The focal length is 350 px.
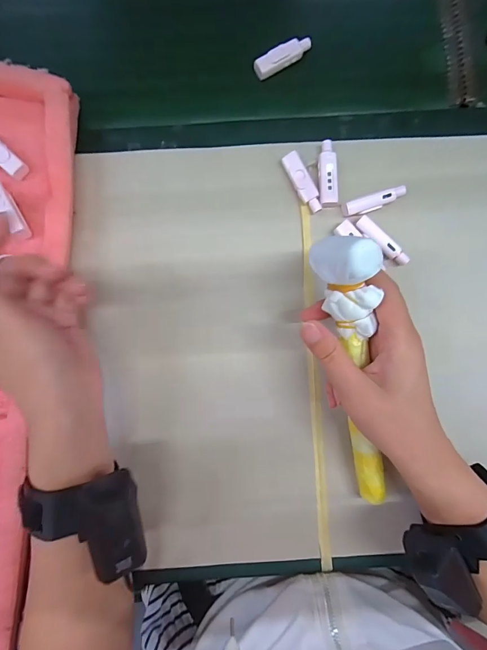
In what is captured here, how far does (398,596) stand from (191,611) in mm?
195

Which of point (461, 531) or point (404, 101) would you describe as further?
point (404, 101)

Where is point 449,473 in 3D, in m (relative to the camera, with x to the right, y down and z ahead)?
(0.140, 0.100, 0.236)

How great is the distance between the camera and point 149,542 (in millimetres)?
297

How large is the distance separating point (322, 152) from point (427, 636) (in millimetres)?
398

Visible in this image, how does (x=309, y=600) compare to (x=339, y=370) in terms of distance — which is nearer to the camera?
(x=339, y=370)

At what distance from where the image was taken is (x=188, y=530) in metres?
0.306

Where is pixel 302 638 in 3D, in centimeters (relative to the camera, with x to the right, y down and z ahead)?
(4.5, 23.7, 26.3)

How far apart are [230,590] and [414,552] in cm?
18.3

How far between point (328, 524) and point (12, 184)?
405mm

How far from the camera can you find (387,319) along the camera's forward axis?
0.779 ft

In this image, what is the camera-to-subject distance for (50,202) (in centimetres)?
28.7

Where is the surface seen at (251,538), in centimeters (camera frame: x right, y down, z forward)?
(0.7, 19.1, 31.1)

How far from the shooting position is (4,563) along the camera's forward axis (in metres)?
0.270

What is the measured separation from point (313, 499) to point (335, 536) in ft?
0.120

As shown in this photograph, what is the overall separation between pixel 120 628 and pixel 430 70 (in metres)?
0.561

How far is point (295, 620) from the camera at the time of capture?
271 millimetres

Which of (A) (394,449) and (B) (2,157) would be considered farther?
(B) (2,157)

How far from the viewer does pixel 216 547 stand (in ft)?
1.012

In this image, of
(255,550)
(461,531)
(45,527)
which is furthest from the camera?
(255,550)

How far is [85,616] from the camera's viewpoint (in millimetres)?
241

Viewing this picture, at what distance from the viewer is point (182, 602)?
358 millimetres

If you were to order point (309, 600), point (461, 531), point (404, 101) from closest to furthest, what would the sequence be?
point (461, 531) → point (309, 600) → point (404, 101)
